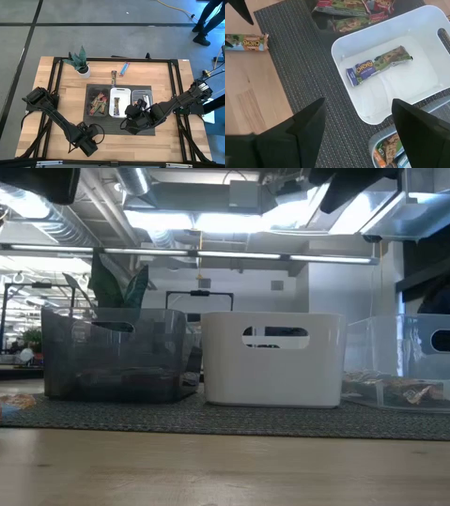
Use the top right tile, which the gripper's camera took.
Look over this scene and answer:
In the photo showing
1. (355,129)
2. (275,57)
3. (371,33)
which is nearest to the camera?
(371,33)

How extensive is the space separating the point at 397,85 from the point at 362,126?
0.105m

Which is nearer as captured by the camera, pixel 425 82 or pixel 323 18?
pixel 425 82

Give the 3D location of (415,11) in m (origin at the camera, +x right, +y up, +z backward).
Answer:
(0.129, 0.121, -0.244)

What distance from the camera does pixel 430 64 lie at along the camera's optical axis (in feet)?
0.978

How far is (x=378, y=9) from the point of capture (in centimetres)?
31.5

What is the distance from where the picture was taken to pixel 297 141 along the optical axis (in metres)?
0.061

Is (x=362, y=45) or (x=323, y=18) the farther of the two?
(x=323, y=18)

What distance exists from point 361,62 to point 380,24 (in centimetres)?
8.5

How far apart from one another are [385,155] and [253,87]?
275 millimetres

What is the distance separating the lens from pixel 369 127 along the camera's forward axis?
0.281 meters

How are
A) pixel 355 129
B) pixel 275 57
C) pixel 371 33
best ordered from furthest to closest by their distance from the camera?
pixel 275 57
pixel 355 129
pixel 371 33

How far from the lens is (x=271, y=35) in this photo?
1.075 feet

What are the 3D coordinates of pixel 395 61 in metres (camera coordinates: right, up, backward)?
(0.110, 0.043, -0.283)

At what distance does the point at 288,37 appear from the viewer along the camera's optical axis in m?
0.325

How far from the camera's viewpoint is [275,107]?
29.3cm

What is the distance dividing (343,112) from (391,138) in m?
0.097

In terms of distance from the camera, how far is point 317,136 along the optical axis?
0.085m

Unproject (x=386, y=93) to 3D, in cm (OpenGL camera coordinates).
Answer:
(9.6, -1.8, -29.0)

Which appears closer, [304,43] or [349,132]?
[349,132]

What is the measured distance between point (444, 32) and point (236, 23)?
418mm

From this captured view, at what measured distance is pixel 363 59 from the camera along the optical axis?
30.4 centimetres

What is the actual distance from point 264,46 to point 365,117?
24.3 centimetres
